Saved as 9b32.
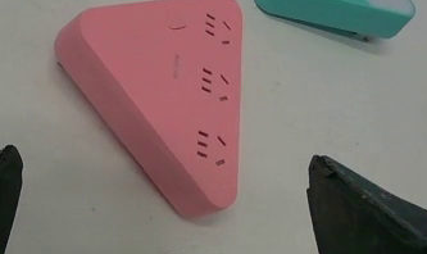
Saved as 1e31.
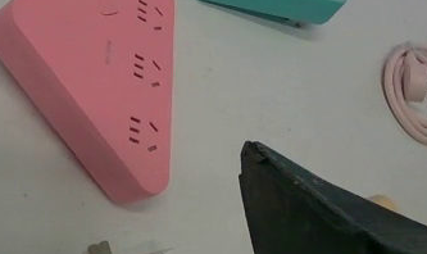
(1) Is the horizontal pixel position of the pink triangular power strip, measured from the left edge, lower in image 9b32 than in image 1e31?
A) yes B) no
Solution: B) no
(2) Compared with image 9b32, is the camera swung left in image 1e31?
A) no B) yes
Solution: A) no
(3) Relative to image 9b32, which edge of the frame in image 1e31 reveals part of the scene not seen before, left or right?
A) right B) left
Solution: A) right
